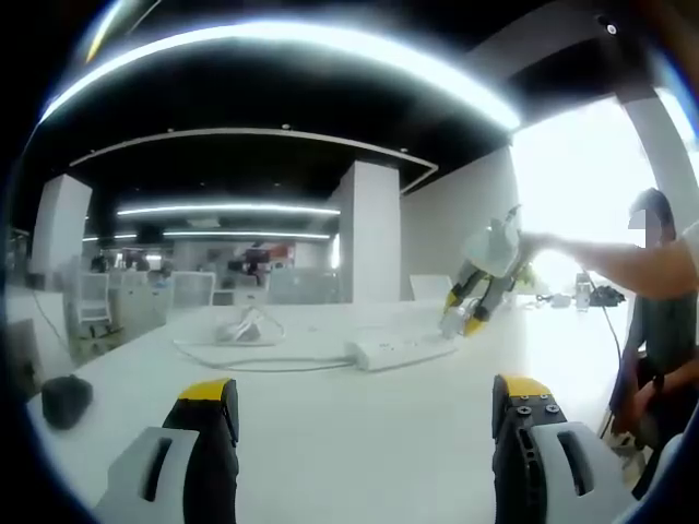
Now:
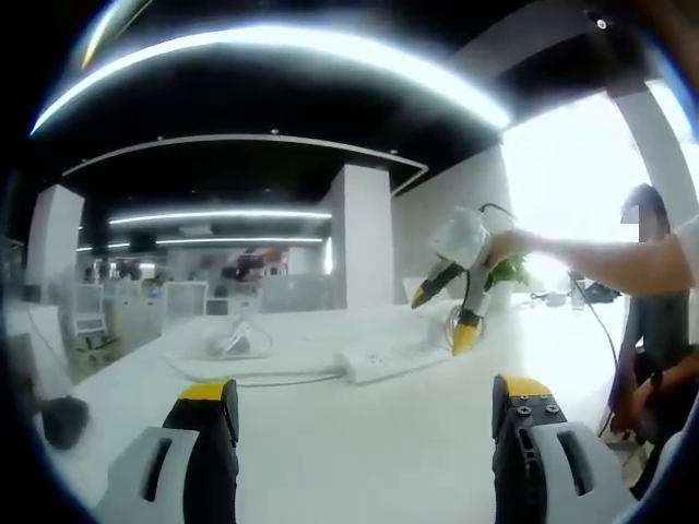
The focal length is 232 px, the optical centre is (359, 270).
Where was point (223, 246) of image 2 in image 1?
[230, 239]
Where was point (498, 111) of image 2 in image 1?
[508, 113]
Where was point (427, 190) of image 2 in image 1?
[436, 189]
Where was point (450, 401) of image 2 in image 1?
[460, 389]
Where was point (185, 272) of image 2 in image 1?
[191, 264]
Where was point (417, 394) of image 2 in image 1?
[428, 382]
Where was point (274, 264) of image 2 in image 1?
[281, 259]
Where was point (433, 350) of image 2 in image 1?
[444, 342]
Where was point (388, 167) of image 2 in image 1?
[398, 165]
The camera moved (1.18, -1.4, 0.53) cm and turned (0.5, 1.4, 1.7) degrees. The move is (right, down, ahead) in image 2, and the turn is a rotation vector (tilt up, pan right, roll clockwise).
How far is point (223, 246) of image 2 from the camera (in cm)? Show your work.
In image 1: (230, 239)
Lens distortion: too large to triangulate
Estimated depth ≈ 386.2 cm
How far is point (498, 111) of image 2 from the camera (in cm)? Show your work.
In image 1: (508, 113)
Lens distortion: too large to triangulate
Estimated depth ≈ 171.4 cm
